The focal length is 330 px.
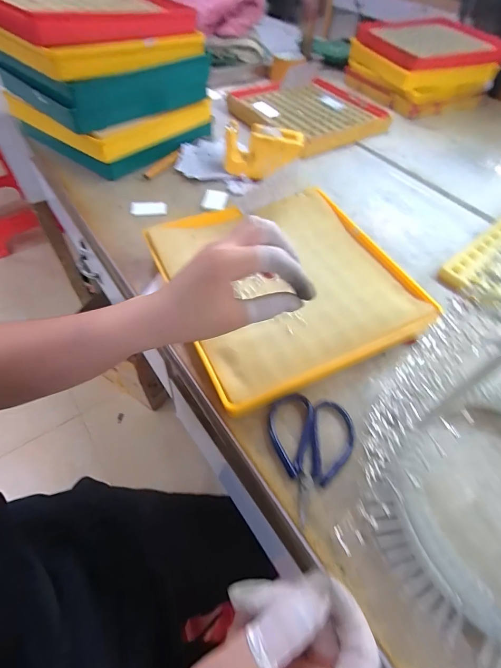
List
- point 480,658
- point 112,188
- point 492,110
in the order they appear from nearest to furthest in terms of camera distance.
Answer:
point 480,658 → point 112,188 → point 492,110

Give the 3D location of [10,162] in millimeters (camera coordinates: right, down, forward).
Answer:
(-548, -391, 747)

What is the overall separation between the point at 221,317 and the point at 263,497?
170 mm

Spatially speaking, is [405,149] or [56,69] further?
[405,149]

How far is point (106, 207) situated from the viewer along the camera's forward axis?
1.702 feet

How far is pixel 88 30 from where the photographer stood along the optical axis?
17.07 inches

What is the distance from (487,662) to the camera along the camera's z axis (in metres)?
0.222

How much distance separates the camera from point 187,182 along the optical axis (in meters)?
0.559

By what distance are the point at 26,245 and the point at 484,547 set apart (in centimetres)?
185.1

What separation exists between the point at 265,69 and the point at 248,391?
3.028 feet

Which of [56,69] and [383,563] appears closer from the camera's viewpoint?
[383,563]

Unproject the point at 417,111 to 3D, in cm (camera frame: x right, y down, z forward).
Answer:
(40.6, -54.0, 79.4)

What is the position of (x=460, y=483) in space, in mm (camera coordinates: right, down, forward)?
(195, 139, 305)

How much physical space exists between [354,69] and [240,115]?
0.431 meters

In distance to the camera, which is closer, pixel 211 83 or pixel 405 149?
pixel 405 149

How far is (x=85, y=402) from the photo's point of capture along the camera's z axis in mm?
1057

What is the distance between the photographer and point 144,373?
930 millimetres

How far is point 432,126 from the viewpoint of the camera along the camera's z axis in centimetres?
80.1

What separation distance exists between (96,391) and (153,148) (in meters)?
0.787

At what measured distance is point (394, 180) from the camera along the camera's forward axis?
2.074 feet

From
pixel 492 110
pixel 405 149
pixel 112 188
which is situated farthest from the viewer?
pixel 492 110

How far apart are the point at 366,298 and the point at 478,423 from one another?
0.577 ft

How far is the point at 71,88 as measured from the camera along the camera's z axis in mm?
460
